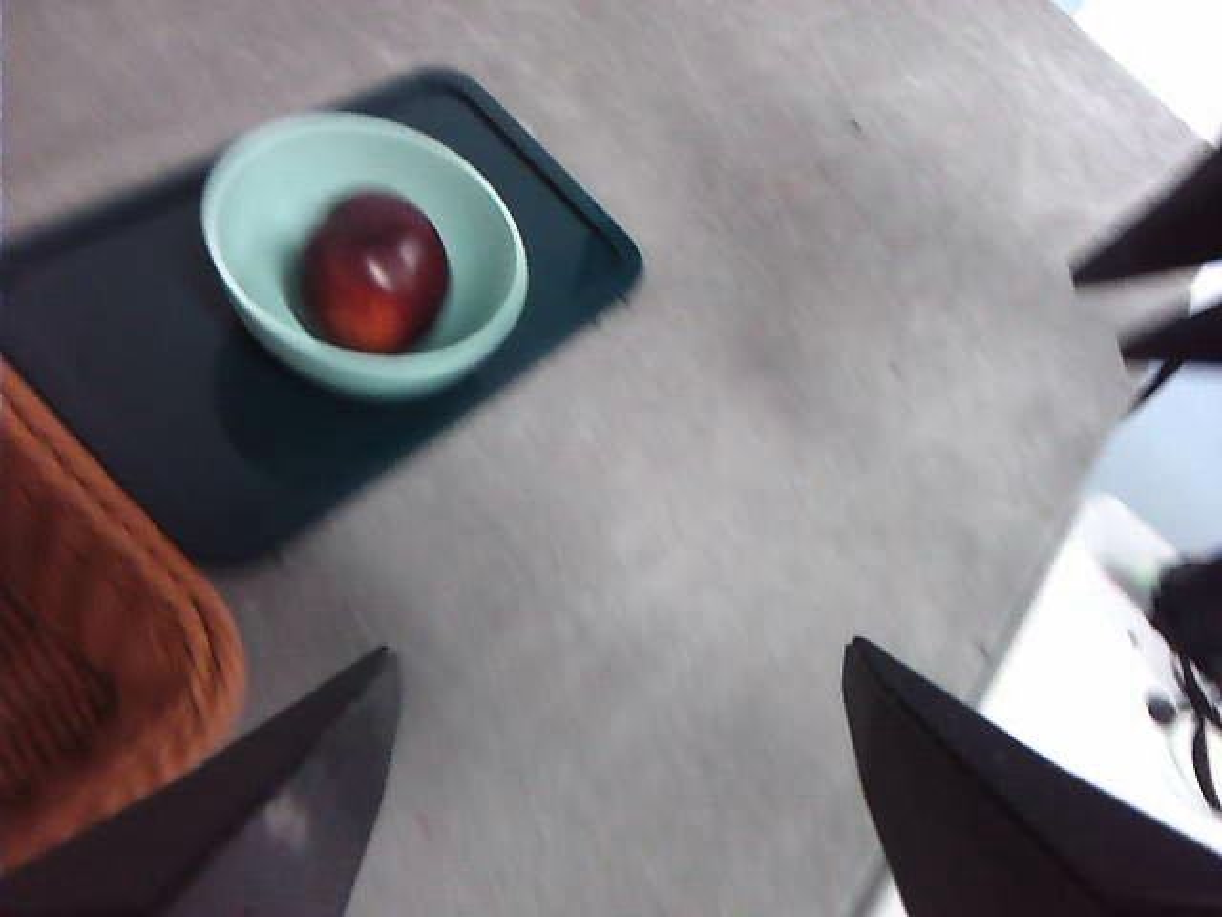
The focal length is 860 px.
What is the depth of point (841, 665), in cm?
40.4
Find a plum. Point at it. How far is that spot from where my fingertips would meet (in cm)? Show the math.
Where the fingertips would meet: at (632, 668), depth ≈ 12.3 cm
Plum: at (377, 268), depth ≈ 34.6 cm
Forward = object depth − fingertip depth = 34.6 − 12.3 = 22.3 cm
Right of the fingertips ≈ -10.0 cm
Down from the fingertips ≈ -10.6 cm
Distance = √(forward² + right² + down²) = √(22.3² + (-10.0)² + (-10.6)²) = 26.6 cm
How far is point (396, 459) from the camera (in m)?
0.369
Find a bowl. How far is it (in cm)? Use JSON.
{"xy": [480, 213], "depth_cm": 38.6}
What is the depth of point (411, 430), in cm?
37.8
